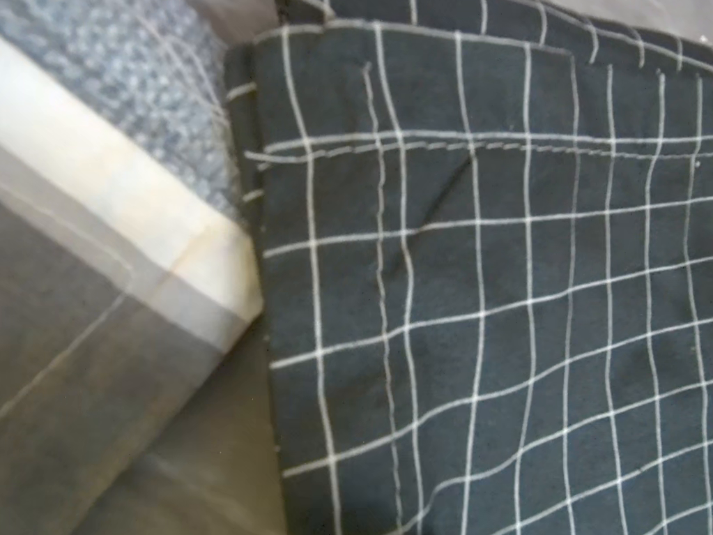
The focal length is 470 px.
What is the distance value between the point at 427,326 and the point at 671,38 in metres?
0.114

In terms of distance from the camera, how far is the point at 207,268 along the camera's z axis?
0.078 meters

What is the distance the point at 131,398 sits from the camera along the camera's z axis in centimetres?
7.5

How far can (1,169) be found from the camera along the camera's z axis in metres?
0.069

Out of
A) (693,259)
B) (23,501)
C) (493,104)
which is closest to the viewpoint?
(23,501)

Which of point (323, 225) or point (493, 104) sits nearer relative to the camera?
point (323, 225)

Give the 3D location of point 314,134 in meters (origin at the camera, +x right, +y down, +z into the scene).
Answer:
(-0.007, -0.022, 0.085)

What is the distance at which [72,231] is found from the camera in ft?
0.236

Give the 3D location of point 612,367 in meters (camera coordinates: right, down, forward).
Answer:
(0.068, 0.025, 0.120)

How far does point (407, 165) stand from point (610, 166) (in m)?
0.063

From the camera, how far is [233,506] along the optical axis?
9.0cm

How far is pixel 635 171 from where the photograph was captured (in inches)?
4.99

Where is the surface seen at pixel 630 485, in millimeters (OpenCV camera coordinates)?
(73, 55, 118)

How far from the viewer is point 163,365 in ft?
0.253

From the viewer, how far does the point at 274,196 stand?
0.082m

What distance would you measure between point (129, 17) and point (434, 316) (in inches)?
2.84

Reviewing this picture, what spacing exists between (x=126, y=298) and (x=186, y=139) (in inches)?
1.03

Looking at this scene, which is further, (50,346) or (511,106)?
(511,106)

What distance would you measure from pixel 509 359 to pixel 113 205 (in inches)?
3.32

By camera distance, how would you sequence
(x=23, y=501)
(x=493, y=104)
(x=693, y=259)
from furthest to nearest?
(x=693, y=259) → (x=493, y=104) → (x=23, y=501)

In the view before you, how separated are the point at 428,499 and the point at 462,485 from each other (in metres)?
0.011

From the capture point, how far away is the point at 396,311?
3.61 inches

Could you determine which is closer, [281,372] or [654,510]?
[281,372]
